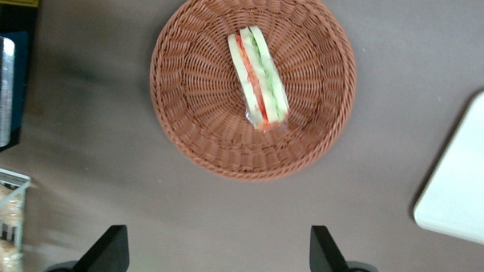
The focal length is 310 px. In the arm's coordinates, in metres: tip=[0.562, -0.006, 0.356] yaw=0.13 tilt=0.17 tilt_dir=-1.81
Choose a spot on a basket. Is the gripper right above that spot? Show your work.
Basket: pixel (195, 90)
Spot straight below the gripper: (246, 106)
Gap right in the picture ≈ -0.084 m
Gap up in the picture ≈ 0.006 m
Picture right, in the arm's axes = (cos(yaw), sin(yaw)) = (cos(0.13), sin(0.13)) = (0.992, 0.130)
Picture up, in the arm's axes = (-sin(yaw), cos(yaw)) = (-0.130, 0.992)
Move = gap right × picture right + gap up × picture up = -0.084 × (0.992, 0.130) + 0.006 × (-0.130, 0.992) = (-0.084, -0.005) m
New position = tip + move = (0.562, -0.006) + (-0.084, -0.005) = (0.478, -0.011) m
Length of the move = √((-0.084)² + (-0.005)²) = 0.084 m
Lined up (within 0.02 m)? 0.084 ≥ 0.02, so no
